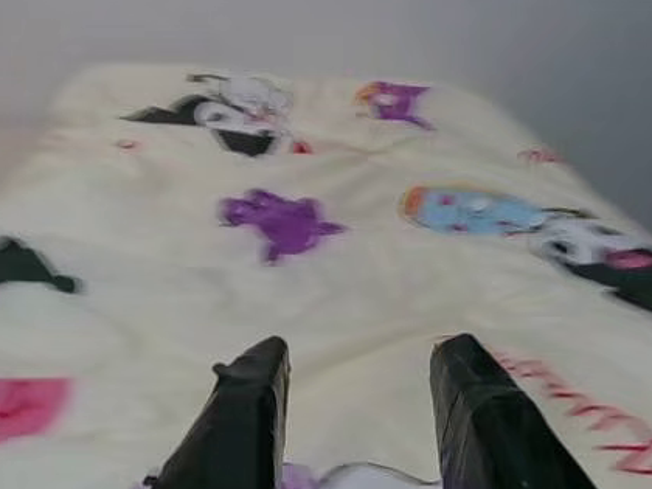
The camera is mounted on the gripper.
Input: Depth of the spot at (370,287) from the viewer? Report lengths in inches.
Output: 18.4
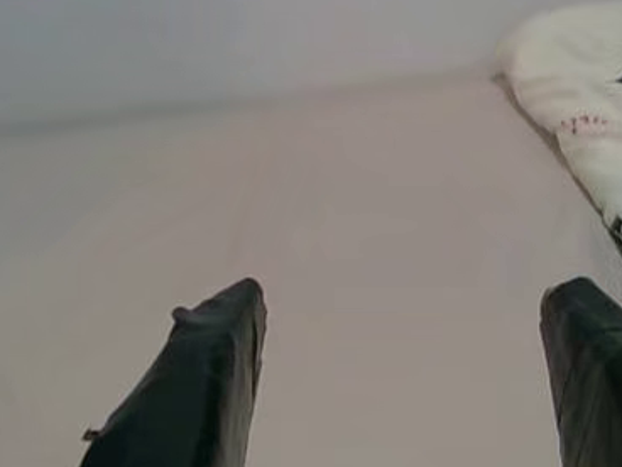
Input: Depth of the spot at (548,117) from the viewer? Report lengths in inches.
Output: 29.6
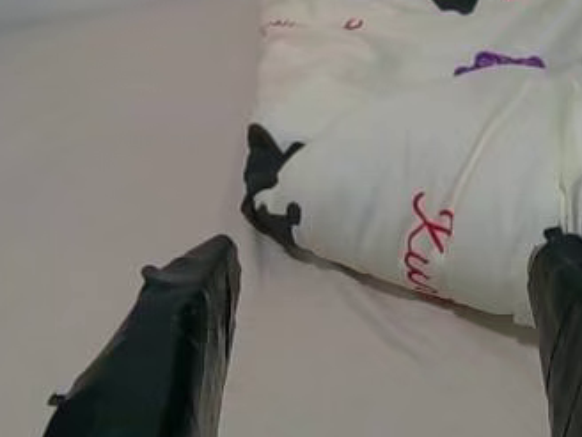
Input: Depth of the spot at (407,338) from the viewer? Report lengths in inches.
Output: 20.8
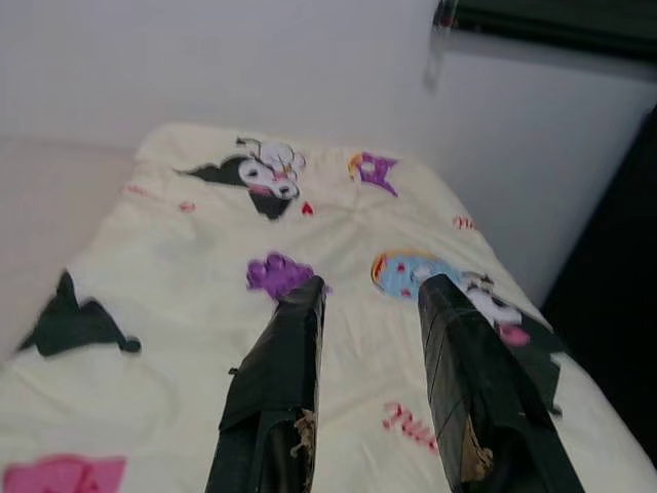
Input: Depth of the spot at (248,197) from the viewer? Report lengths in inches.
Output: 26.4
